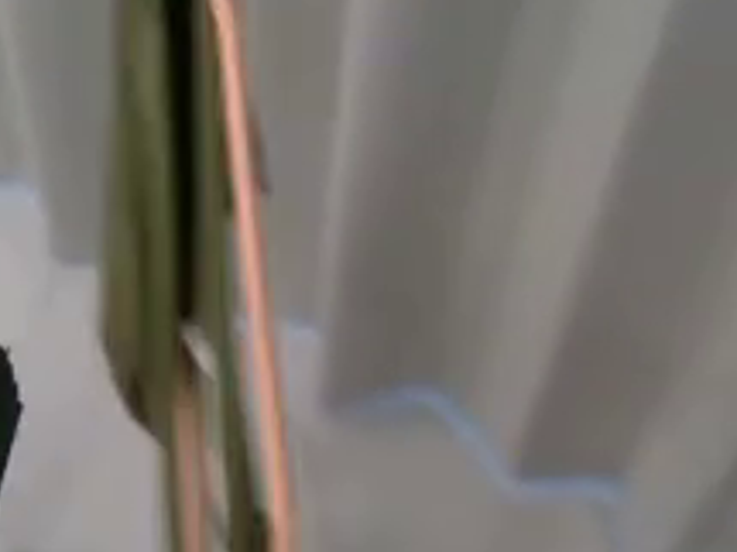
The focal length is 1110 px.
From where the camera sits, does pixel (605, 492) lie nearer than pixel (515, 104)?
=> no
distance from camera to pixel (646, 337)? Reply in plain English.
=> From the lens, pixel (646, 337) is about 1.04 meters away.
what depth is pixel (46, 361) at
Reply in plain English.
=> The distance from the camera to pixel (46, 361) is 1.32 meters.
Which is nearer to the camera, would you say: pixel (371, 413) or pixel (341, 49)? Reply in plain English.
=> Between pixel (371, 413) and pixel (341, 49), the one more in the foreground is pixel (341, 49).
how far away is pixel (310, 437) from the camera in this shot
Reply in plain English.
=> The image puts pixel (310, 437) at a depth of 1.29 meters.
How far do you reckon pixel (605, 492) is from pixel (341, 49)? Reply in plain English.
=> From pixel (605, 492) to pixel (341, 49) it is 0.59 meters.
